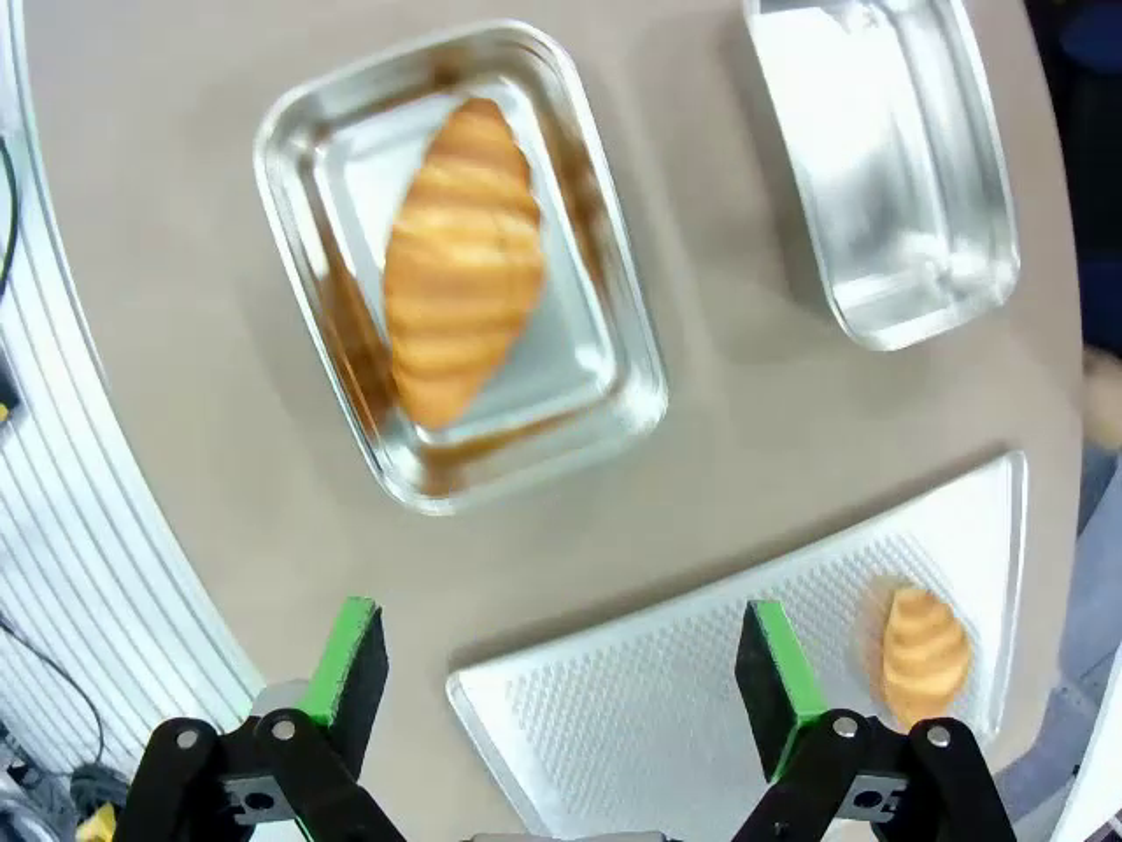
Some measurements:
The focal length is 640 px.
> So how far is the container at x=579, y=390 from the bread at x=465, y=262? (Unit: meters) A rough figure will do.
0.09 m
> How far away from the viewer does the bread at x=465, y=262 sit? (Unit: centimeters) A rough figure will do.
24 cm
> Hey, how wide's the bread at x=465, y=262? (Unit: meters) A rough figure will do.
0.06 m
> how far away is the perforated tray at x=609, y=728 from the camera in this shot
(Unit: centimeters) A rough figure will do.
38 cm
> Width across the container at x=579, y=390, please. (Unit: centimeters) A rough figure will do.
13 cm
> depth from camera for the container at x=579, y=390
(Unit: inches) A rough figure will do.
12 in
